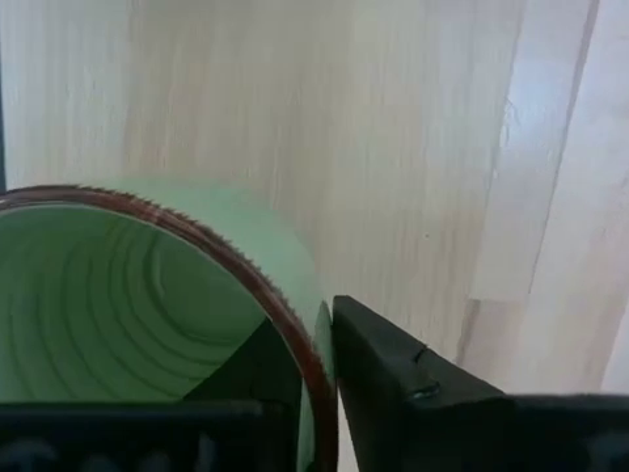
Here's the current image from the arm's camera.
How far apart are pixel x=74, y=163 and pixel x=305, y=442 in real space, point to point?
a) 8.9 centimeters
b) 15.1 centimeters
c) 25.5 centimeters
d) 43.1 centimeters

b) 15.1 centimeters

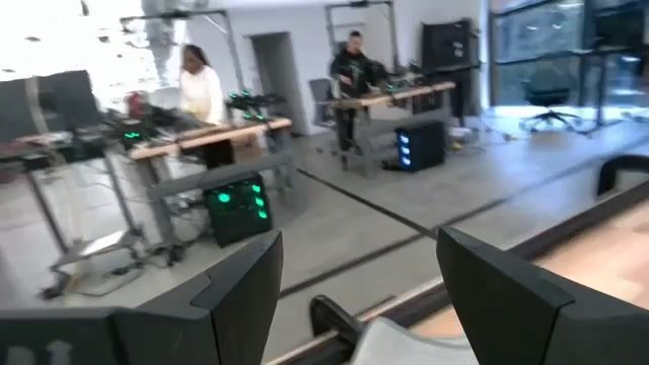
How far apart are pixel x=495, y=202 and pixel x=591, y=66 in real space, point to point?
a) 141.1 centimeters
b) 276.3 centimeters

b) 276.3 centimeters

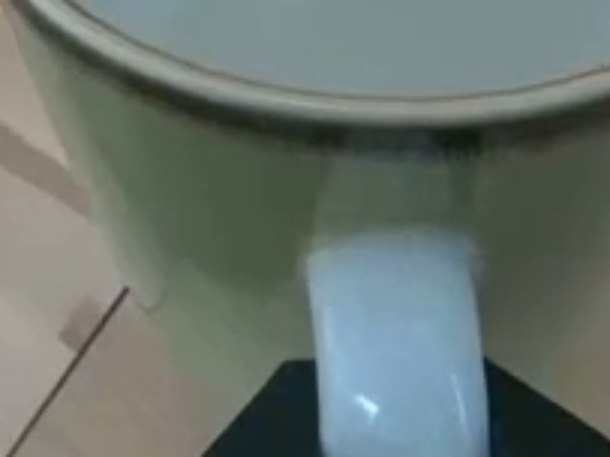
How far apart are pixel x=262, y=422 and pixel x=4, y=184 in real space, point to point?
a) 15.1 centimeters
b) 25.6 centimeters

b) 25.6 centimeters

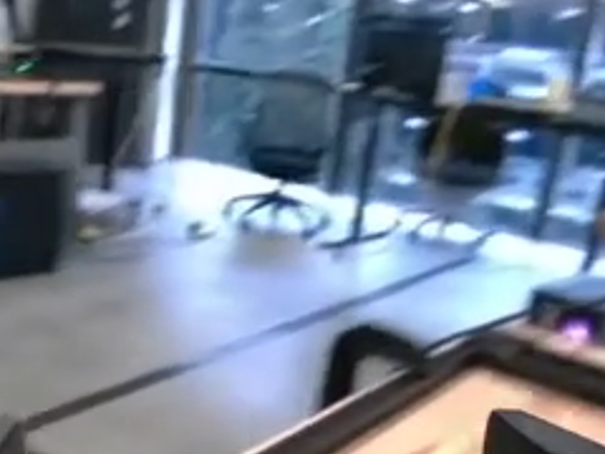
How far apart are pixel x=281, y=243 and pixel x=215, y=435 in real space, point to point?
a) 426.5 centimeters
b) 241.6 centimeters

b) 241.6 centimeters

